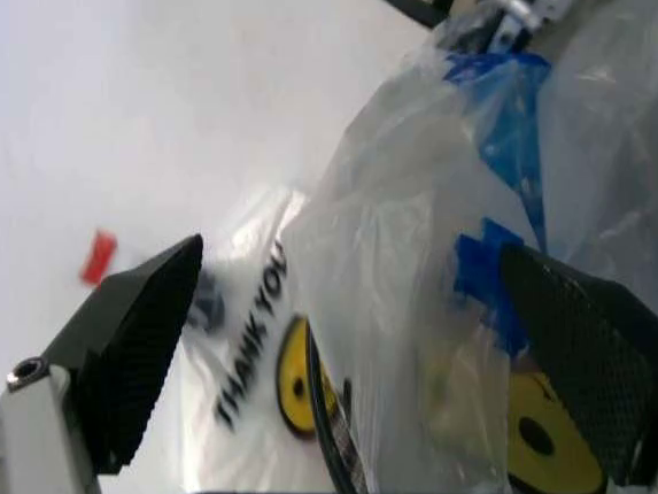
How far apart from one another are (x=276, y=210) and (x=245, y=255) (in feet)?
0.197

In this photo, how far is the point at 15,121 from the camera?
446mm

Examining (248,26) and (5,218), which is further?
(248,26)

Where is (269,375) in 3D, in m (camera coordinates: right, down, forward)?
(-0.071, 0.114, 0.439)

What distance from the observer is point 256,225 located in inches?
18.99

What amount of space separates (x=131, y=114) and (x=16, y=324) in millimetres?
233

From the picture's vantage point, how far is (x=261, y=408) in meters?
0.418

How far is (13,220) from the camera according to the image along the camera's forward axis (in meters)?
0.420

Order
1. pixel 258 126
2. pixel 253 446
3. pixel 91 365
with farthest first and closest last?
pixel 258 126 → pixel 253 446 → pixel 91 365

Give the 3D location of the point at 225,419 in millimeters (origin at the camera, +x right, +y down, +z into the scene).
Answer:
(-114, 143, 405)

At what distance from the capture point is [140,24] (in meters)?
0.526

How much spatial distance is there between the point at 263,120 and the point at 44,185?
28.4 cm

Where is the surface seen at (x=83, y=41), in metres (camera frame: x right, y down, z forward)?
(-0.336, -0.210, 0.496)

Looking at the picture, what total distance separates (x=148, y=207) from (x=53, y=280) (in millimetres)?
122

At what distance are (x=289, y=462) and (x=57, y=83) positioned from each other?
0.464 m

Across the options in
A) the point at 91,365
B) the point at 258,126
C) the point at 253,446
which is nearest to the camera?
the point at 91,365

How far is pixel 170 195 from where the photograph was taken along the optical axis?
481 mm

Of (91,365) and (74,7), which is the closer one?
(91,365)

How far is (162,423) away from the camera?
0.415m

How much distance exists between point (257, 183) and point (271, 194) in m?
0.029

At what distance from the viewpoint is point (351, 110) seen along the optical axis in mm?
595

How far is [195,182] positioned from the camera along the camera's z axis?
0.495m

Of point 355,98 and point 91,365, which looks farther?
point 355,98
